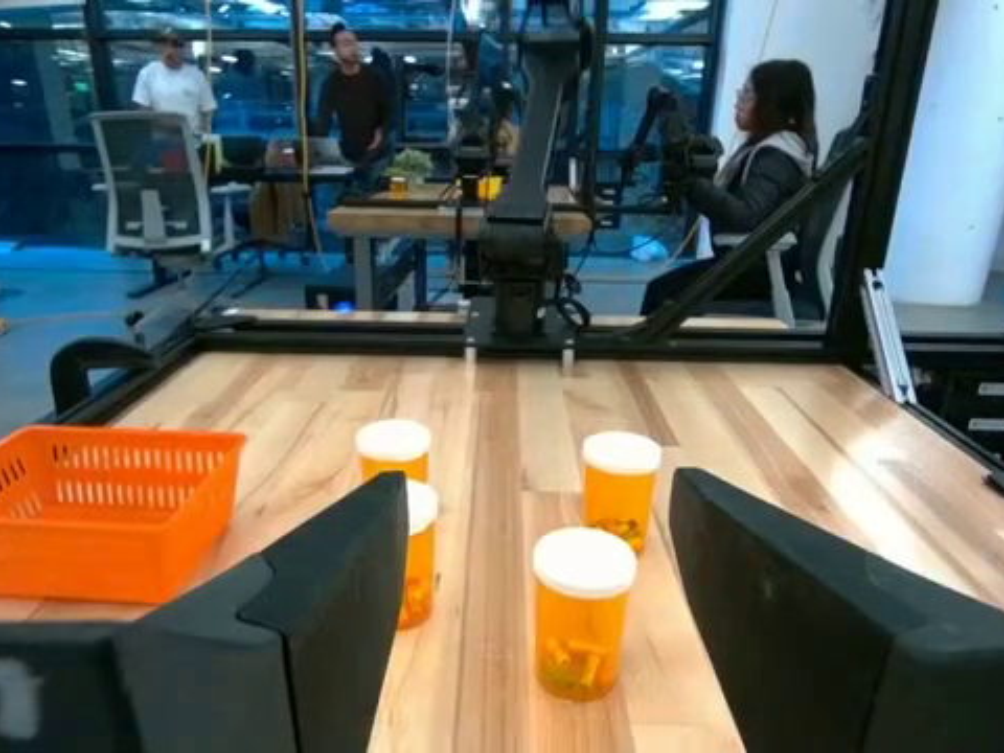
To grasp the white cap located at (584,557), the gripper must open about 1.7 inches.
The distance between the camera and the white cap located at (584,557) comes out to 11.6 inches.
